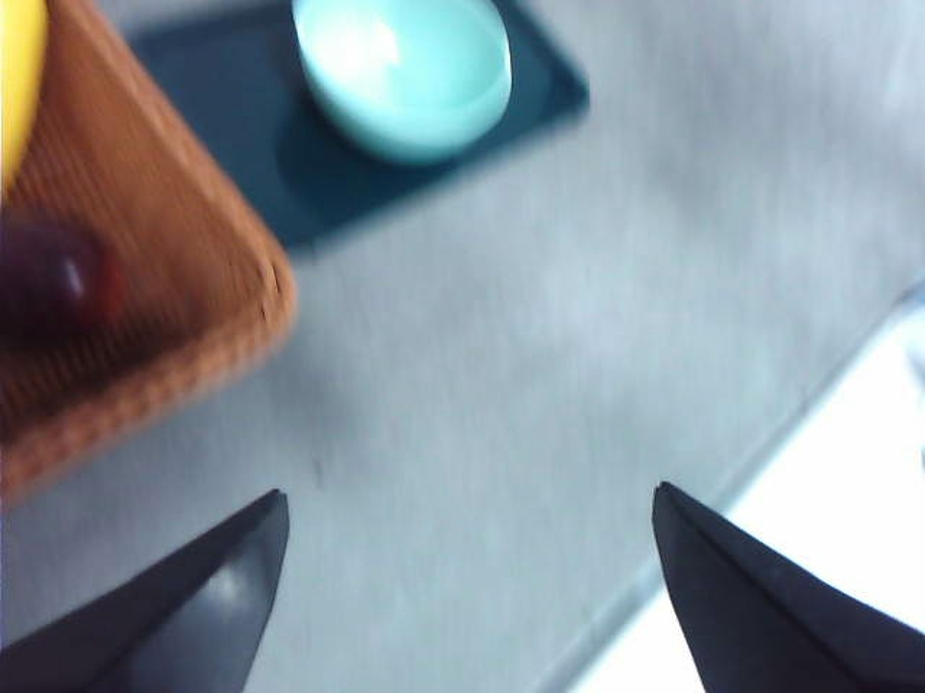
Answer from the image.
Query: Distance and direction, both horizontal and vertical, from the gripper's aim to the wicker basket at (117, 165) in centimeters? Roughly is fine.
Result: left 17 cm, up 4 cm
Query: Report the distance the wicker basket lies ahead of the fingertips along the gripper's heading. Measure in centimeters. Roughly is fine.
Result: 22 cm
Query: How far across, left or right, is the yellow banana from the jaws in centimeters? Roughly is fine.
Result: left 20 cm
